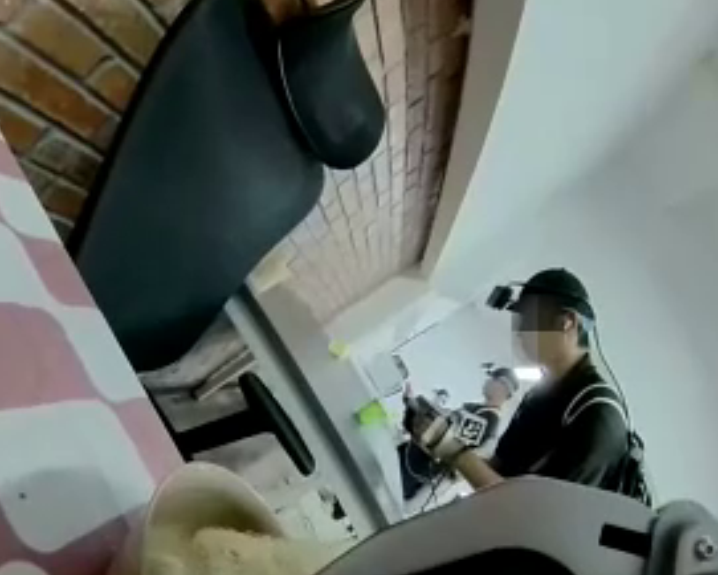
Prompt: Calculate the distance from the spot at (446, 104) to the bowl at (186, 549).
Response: 124 centimeters

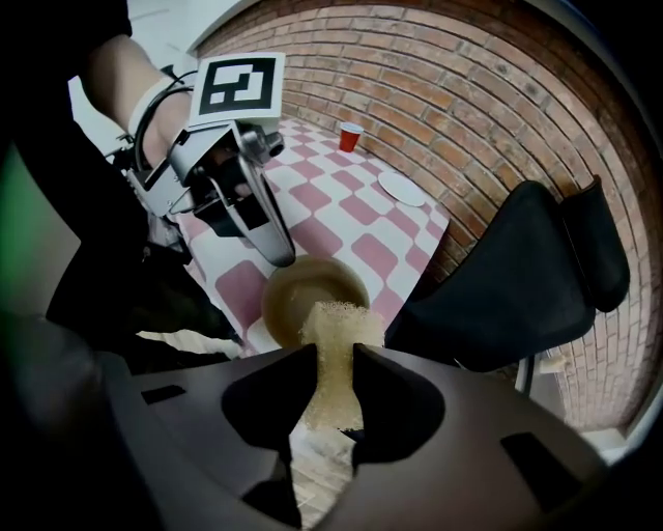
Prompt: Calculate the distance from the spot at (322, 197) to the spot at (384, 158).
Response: 35 centimeters

